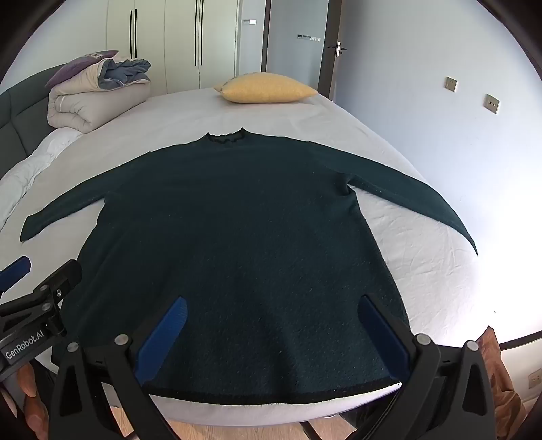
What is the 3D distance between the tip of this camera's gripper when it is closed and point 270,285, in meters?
0.099

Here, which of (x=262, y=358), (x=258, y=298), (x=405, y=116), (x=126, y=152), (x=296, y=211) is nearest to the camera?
(x=262, y=358)

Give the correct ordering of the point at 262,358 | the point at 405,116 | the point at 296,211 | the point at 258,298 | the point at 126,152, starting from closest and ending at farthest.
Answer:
the point at 262,358
the point at 258,298
the point at 296,211
the point at 126,152
the point at 405,116

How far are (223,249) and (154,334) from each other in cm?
19.3

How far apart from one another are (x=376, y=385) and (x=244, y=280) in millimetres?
190

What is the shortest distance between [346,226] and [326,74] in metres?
2.578

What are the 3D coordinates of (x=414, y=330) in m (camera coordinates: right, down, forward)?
(0.174, 0.118, 0.192)

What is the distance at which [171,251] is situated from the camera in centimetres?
25.4

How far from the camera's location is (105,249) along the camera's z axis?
247mm

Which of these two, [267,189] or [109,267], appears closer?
[109,267]

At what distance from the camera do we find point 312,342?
7.22 inches

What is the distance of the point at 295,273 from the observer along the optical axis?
0.239 m

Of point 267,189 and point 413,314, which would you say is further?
point 267,189

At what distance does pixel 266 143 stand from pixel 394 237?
1.149 feet

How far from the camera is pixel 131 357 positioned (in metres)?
0.054

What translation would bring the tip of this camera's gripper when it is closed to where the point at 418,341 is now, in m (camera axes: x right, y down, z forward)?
(0.060, 0.008, -0.067)

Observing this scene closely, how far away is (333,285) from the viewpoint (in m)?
0.228

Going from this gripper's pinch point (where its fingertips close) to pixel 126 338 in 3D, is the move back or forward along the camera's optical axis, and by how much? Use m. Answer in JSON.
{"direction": "back", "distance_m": 0.068}

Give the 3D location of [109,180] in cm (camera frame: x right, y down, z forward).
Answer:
(-40.3, -13.1, 38.5)

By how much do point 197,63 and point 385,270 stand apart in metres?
2.481

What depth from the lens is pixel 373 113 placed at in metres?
1.579

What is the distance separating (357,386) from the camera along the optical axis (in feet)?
0.502

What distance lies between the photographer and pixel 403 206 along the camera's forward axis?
1.114 feet

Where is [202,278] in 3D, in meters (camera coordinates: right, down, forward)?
(-0.081, 0.051, 0.229)

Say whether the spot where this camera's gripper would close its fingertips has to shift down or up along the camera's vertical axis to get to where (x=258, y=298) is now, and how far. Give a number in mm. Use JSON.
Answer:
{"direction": "down", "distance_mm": 32}

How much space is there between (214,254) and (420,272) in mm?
292

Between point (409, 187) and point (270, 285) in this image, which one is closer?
point (270, 285)
